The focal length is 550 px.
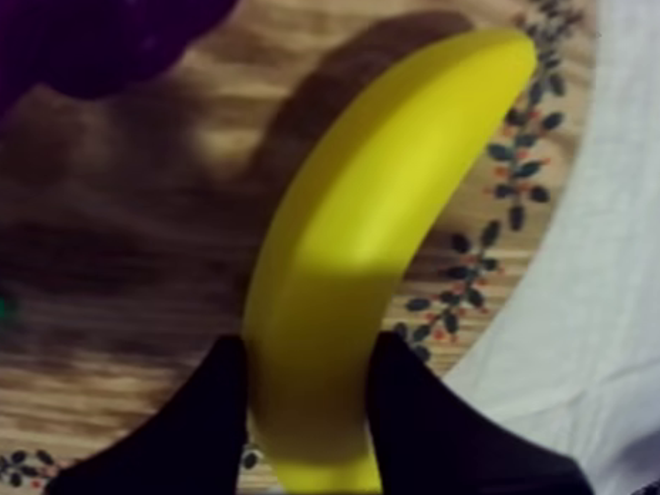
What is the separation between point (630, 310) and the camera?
8.61 inches

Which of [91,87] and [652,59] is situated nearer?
[91,87]

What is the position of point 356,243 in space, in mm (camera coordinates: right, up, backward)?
(5, 1, -108)

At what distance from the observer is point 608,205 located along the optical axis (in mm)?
192

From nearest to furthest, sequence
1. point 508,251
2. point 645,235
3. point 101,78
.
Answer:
point 101,78, point 508,251, point 645,235

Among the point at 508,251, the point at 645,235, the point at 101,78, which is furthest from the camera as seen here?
the point at 645,235

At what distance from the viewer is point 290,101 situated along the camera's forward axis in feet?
0.46

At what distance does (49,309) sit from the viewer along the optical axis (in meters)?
0.15

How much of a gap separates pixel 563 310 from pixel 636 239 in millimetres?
44

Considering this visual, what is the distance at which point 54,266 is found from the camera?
0.15 metres

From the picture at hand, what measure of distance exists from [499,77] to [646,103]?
0.11 metres

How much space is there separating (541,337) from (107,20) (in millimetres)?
190

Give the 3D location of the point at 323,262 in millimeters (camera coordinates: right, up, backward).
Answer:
(-1, -3, -109)

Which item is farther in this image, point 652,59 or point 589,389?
point 589,389

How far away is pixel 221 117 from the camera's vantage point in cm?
13.7

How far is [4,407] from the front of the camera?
6.39 inches

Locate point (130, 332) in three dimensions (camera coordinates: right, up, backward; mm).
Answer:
(-61, -26, -160)

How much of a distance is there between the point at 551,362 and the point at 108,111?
192 millimetres

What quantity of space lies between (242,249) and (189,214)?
0.02m

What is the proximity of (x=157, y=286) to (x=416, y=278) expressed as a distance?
7.5 centimetres

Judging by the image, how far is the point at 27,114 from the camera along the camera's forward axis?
12.4cm

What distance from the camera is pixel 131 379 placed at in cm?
16.8
